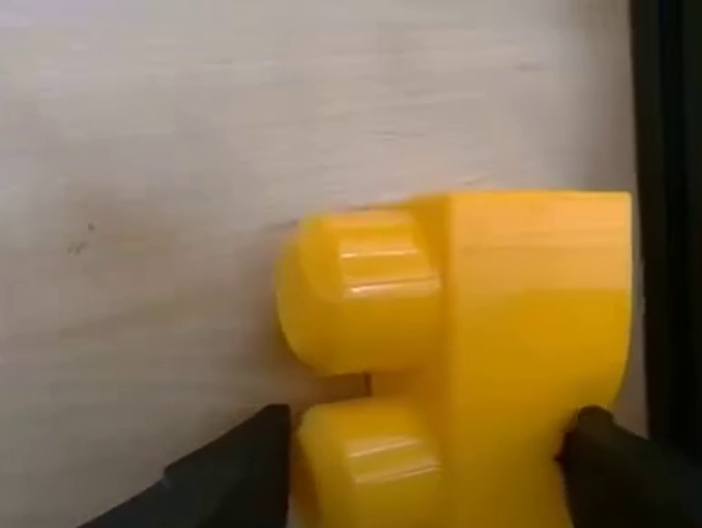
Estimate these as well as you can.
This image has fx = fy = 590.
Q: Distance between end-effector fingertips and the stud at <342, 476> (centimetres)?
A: 2.7 centimeters.
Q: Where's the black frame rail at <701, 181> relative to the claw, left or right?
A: Right.
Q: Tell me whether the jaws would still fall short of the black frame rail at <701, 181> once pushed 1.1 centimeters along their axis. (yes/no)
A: Yes.
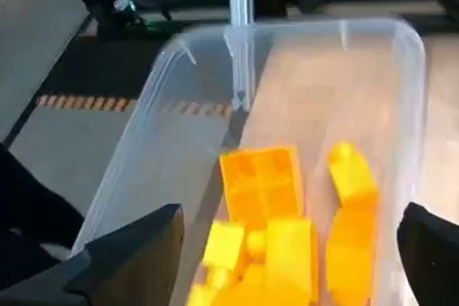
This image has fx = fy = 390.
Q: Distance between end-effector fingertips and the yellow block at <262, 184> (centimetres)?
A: 22.3 centimeters.
